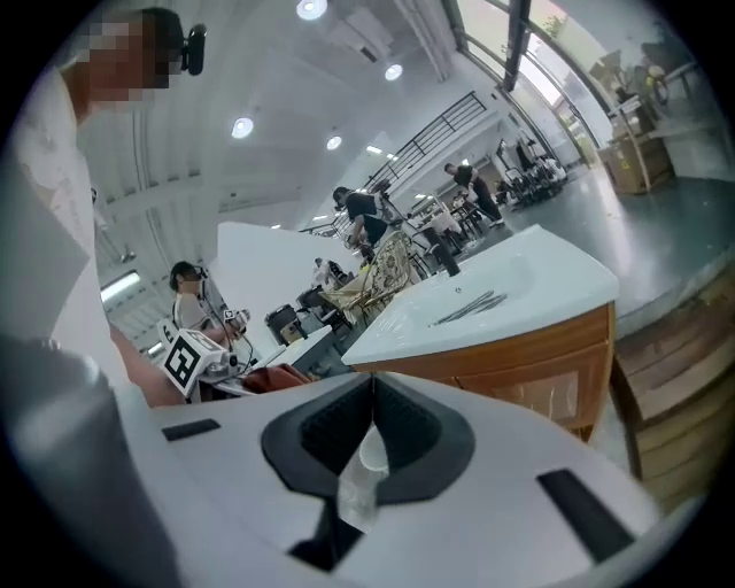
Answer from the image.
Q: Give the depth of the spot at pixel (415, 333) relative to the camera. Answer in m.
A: 0.358
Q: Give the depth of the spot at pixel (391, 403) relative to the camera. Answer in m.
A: 0.084
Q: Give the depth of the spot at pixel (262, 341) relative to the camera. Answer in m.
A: 2.838
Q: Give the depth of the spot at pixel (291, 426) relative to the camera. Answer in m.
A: 0.048
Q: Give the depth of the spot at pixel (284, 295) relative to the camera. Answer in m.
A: 3.470
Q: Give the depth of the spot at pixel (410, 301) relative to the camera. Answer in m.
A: 0.598
